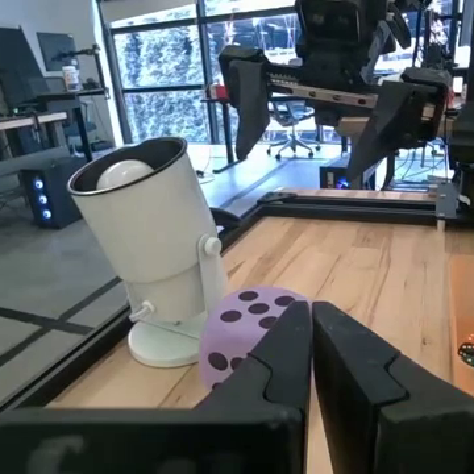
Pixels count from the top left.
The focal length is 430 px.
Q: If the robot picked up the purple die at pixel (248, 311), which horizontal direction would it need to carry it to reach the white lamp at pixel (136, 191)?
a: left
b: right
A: a
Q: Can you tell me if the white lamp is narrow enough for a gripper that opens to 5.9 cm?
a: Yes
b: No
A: b
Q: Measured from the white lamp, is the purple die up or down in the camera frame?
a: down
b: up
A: a
